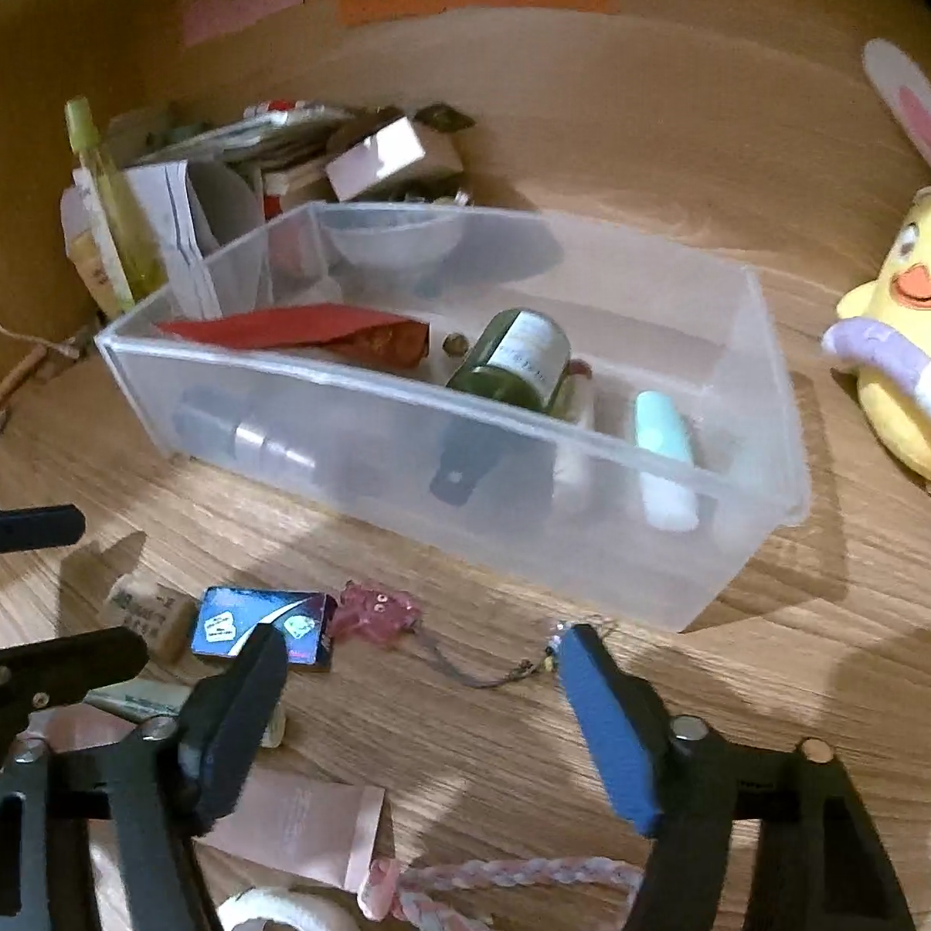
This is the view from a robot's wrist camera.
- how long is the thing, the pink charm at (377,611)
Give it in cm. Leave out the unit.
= 2.9
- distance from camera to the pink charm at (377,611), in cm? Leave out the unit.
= 15.8
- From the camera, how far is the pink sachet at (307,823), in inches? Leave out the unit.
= 4.4
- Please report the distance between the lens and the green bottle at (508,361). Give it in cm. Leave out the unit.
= 16.7
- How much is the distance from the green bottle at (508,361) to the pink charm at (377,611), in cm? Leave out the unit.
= 10.1
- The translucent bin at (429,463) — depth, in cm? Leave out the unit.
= 13.3
